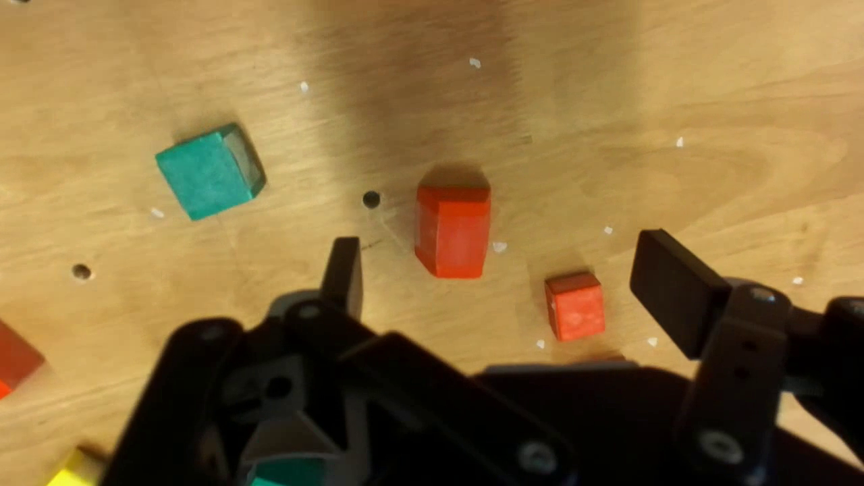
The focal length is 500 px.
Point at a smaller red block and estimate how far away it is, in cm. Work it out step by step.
Position in the image: (578, 310)
Opposite edges: (570, 273), (581, 338)
Apparent size = √((581 - 570)² + (338 - 273)²) = 66 px
Physical size ≈ 3.8 cm
Depth = focal length · physical size / apparent size = 500 · 3.8 / 66 = 28.8 cm
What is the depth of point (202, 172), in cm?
23.6
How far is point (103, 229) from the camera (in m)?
0.27
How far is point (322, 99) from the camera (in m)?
0.25
